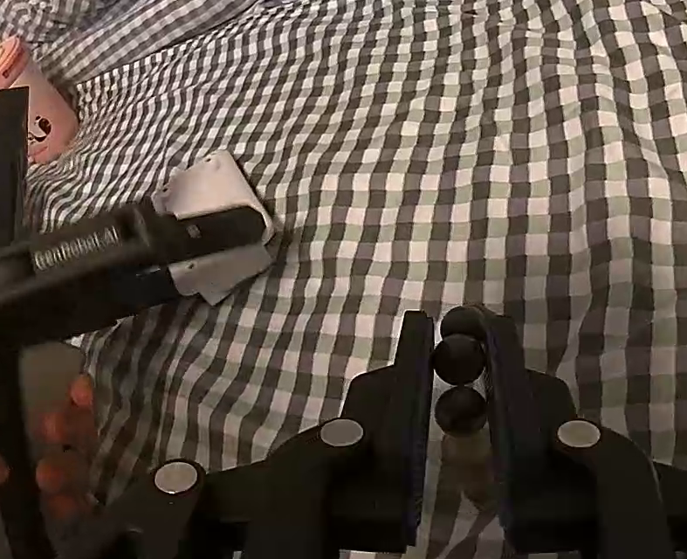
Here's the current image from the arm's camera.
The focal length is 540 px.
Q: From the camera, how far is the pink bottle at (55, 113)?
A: 55.4 centimeters
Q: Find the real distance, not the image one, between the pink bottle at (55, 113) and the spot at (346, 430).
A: 62.0 centimeters
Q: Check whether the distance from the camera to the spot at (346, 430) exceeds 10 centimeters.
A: No
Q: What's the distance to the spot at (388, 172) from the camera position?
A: 28.1 centimeters
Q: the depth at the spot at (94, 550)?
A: 5.7 centimeters
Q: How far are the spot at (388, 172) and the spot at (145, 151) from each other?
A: 25.9 centimeters
